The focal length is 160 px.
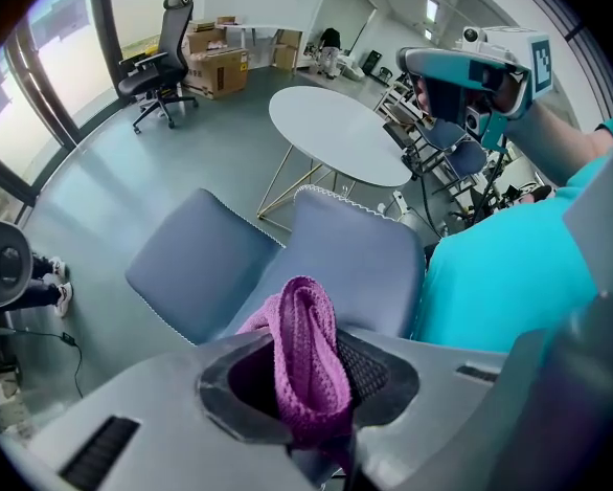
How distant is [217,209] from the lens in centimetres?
45.8

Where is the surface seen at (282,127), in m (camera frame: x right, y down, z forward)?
(-0.056, -0.289, 0.333)

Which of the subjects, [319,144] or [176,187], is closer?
[319,144]

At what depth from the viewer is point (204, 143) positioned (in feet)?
3.324

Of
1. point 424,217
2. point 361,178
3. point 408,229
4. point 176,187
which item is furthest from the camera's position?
point 424,217

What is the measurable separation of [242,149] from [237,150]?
35 millimetres

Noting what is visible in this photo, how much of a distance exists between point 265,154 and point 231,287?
113.0 centimetres

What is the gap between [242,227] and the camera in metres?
0.466

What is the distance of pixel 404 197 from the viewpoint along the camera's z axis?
1574 millimetres

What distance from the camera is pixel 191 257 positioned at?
15.39 inches

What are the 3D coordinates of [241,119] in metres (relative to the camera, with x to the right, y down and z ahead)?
(-0.607, -1.186, 1.199)

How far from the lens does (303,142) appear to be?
0.328m

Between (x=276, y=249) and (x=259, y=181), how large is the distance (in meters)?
0.777

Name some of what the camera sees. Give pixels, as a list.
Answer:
- purple cloth (303, 338)

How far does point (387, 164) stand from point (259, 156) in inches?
41.17

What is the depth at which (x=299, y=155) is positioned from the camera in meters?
1.237

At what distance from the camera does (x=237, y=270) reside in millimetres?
421

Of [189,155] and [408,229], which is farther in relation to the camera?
[189,155]
